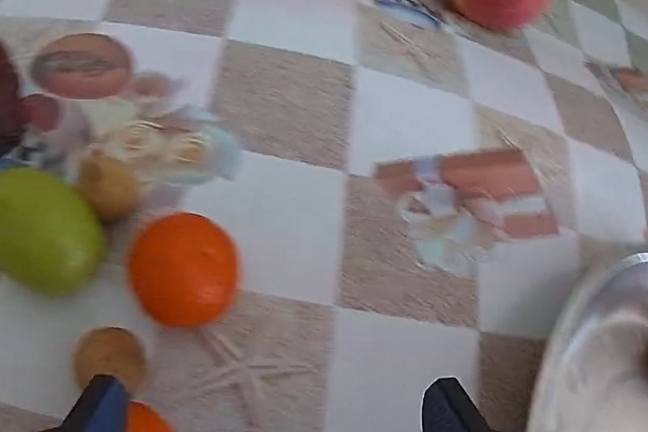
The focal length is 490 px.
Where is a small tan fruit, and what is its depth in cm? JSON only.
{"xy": [103, 352], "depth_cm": 14.7}
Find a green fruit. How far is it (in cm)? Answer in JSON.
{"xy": [42, 233], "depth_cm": 14.8}
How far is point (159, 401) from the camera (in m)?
0.165
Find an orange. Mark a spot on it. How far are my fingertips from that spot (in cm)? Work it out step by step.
Where the fingertips would meet: at (269, 377), depth ≈ 13.1 cm
Orange: at (183, 266), depth ≈ 15.4 cm
Ahead = object depth − fingertip depth = 15.4 − 13.1 = 2.3 cm
Right of the fingertips ≈ -2.7 cm
Down from the fingertips ≈ -2.9 cm
Total distance = √(ahead² + right² + down²) = √(2.3² + (-2.7)² + (-2.9)²) = 4.6 cm
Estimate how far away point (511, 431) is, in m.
0.183
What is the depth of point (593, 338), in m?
0.205
